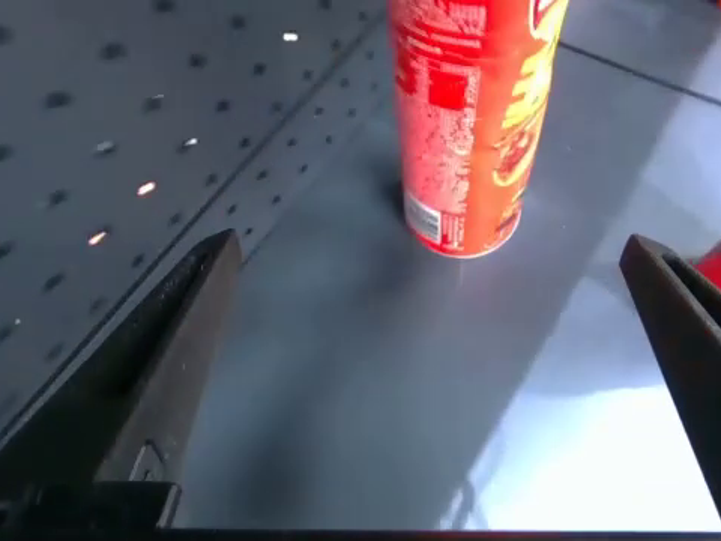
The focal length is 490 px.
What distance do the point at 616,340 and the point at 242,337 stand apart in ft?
0.621

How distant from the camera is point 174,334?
9.0 cm

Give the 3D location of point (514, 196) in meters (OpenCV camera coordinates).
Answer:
(0.073, -0.035, 0.229)

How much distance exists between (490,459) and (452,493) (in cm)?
2.3

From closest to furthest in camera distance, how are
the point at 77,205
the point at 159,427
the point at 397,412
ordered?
the point at 159,427 < the point at 77,205 < the point at 397,412

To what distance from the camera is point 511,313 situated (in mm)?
250

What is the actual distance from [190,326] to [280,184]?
18.0 cm

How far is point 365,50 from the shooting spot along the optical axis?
0.913ft

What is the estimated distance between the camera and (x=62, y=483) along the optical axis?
0.213 feet

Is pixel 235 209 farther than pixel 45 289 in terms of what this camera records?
Yes

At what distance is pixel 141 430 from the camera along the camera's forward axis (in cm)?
7.8

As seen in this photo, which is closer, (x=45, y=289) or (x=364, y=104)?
(x=45, y=289)

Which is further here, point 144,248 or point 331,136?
point 331,136

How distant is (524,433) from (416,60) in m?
0.167

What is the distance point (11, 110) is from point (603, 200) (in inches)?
10.63

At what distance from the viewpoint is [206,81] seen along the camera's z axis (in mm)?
192

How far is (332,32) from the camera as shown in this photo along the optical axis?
0.807 ft

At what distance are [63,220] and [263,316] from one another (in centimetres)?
11.4

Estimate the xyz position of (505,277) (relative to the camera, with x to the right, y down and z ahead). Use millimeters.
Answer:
(77, 4, 260)

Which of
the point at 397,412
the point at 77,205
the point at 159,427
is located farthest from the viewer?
the point at 397,412

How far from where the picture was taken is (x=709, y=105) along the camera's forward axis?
0.298m

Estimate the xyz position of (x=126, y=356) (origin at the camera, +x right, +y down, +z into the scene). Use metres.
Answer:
(-0.040, 0.015, 0.086)

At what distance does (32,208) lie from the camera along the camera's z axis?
0.511ft
